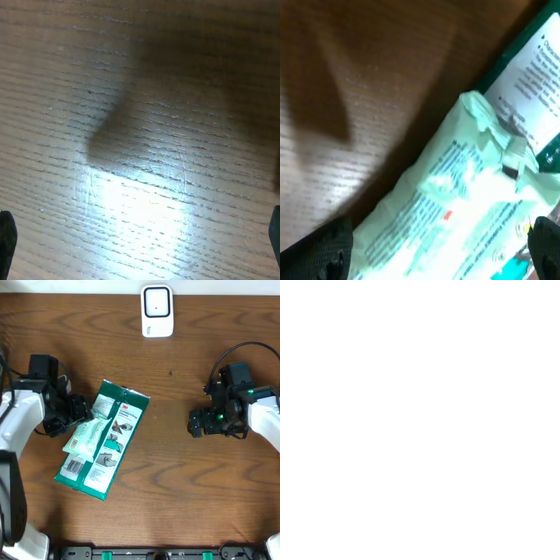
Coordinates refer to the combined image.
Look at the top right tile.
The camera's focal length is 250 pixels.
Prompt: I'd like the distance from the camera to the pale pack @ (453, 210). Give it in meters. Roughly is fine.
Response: approx. 0.11 m

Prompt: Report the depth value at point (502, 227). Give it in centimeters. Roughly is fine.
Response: approx. 12 cm

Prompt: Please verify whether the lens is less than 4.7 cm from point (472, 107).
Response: nope

